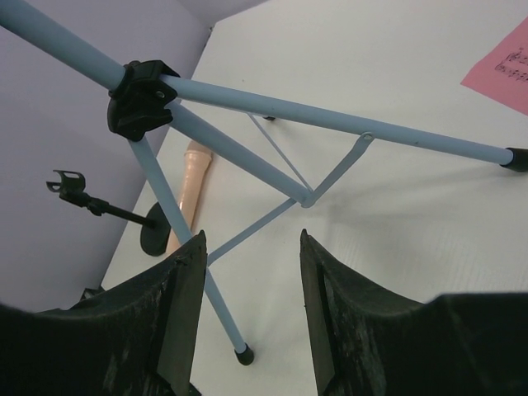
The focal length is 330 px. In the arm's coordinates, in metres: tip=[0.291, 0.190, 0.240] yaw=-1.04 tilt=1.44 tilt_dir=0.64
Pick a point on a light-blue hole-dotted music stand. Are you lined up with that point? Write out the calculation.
Light-blue hole-dotted music stand: pixel (21, 18)
Where the gripper would land, going straight down: (413, 313)
Offset right in the image ≈ -0.076 m
Offset up in the image ≈ 0.119 m
Image right, in the arm's axes = (cos(yaw), sin(yaw)) = (cos(-1.04), sin(-1.04)) = (0.506, -0.862)
Image up, in the arm's axes = (-sin(yaw), cos(yaw)) = (0.862, 0.506)
Move = offset right · image right + offset up · image up = -0.076 · (0.506, -0.862) + 0.119 · (0.862, 0.506) = (0.064, 0.126) m
Target = tip + move = (0.291, 0.190) + (0.064, 0.126) = (0.355, 0.316) m
Distance to move = √(0.064² + 0.126²) = 0.141 m
Lined up (within 0.02 m)? 0.141 ≥ 0.02, so no
